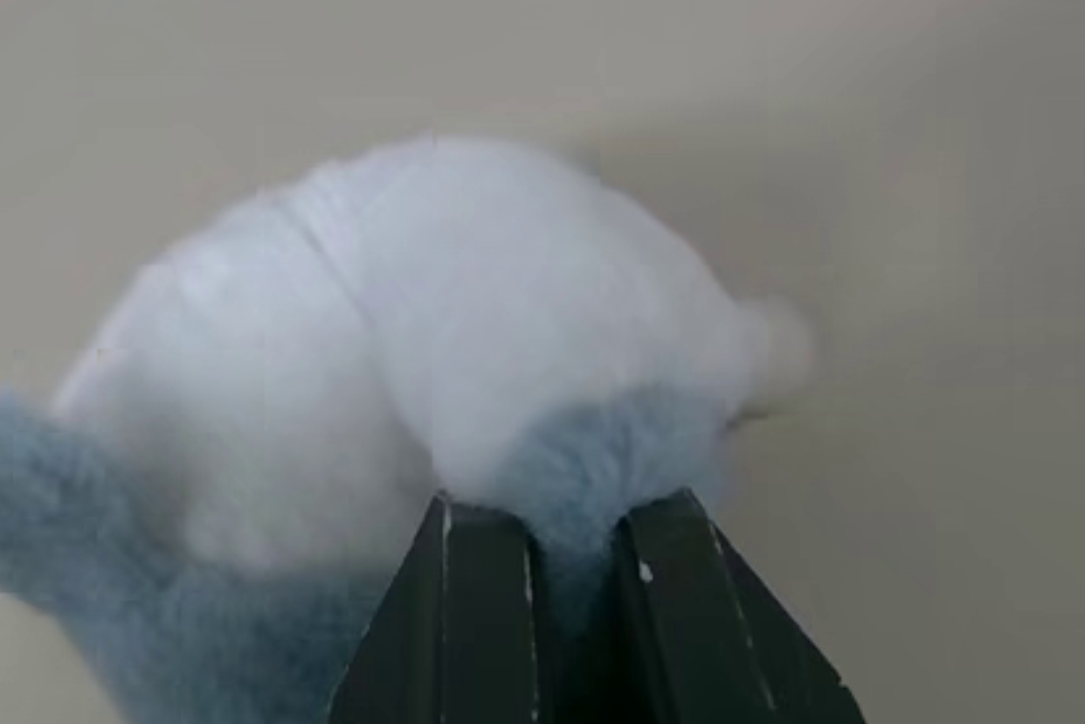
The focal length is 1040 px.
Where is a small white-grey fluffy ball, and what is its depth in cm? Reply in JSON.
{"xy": [404, 339], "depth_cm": 9.3}
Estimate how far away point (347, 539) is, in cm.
9.5
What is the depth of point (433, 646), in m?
0.07
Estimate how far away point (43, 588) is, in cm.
9.9
